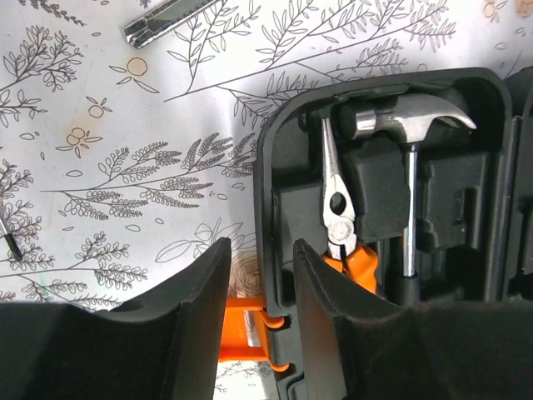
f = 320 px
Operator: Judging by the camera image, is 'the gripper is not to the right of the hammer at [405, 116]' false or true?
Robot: true
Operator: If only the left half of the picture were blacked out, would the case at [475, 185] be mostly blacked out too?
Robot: no
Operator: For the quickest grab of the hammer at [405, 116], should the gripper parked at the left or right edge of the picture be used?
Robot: right
